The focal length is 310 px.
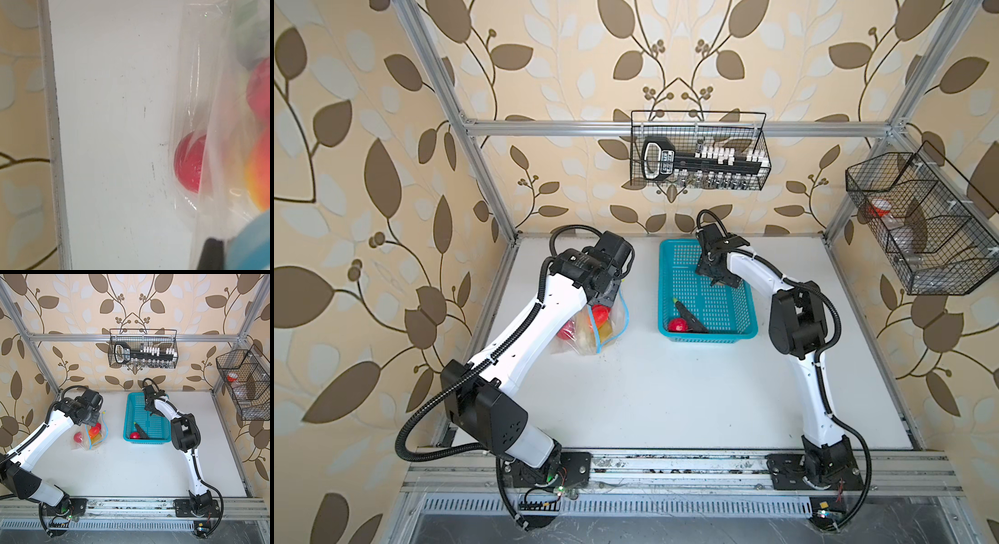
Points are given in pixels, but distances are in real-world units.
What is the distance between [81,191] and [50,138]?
12.8cm

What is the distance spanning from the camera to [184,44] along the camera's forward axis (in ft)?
1.162

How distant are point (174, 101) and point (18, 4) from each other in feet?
1.062

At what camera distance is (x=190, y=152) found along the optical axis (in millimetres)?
344

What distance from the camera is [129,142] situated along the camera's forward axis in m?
0.415

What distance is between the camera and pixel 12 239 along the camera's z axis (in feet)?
1.692

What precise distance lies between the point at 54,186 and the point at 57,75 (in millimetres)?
173

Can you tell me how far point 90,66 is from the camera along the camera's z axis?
17.53 inches

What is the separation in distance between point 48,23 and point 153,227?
31.3 cm

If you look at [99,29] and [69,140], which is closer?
[99,29]

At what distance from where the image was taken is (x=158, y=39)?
0.376m

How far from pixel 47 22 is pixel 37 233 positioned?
0.962ft

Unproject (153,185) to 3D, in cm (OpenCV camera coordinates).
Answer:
(2.6, 5.6, 39.9)

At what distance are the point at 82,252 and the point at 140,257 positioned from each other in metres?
0.095

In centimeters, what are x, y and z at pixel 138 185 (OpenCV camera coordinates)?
(0.9, 5.6, 41.2)

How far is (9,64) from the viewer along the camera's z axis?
1.717 ft

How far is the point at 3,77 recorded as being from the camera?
0.515m

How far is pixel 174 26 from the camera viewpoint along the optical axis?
14.16 inches

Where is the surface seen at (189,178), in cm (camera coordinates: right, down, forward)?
(6.2, 4.4, 34.8)
